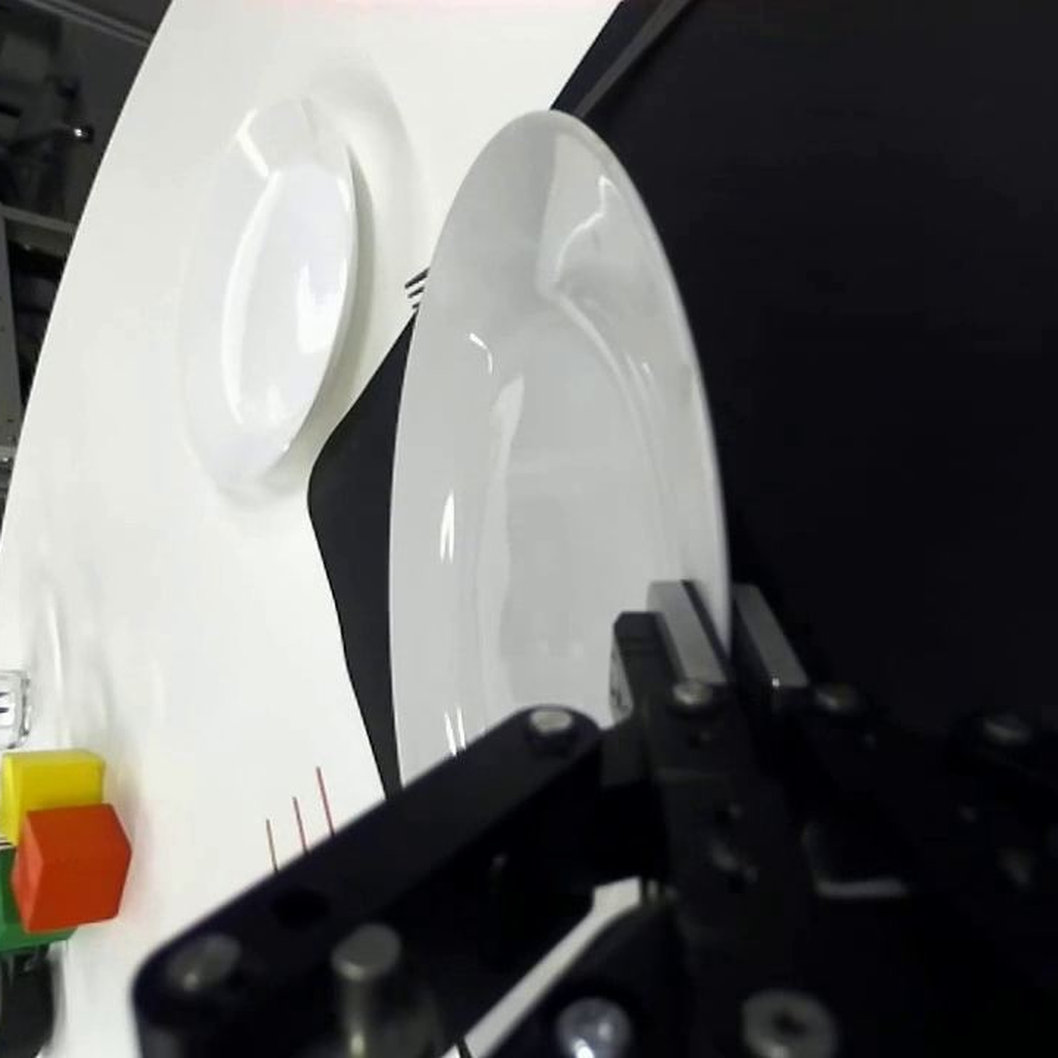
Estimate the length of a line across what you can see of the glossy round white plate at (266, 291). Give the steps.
Real span ≈ 18.7 cm
Edge pixels: (232, 485), (300, 100)
Span in the image = √((300 - 232)² + (485 - 100)²) = 391 px
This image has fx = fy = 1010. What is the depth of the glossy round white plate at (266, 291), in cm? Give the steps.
Distance = focal length · real span / span in the image = 1010 · 18.7 / 391 = 48.3 cm
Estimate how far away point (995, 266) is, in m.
0.222
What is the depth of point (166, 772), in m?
0.558
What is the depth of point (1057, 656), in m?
0.204
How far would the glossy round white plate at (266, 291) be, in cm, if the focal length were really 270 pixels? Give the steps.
Distance = focal length · real span / span in the image = 270 · 18.7 / 391 = 12.9 cm
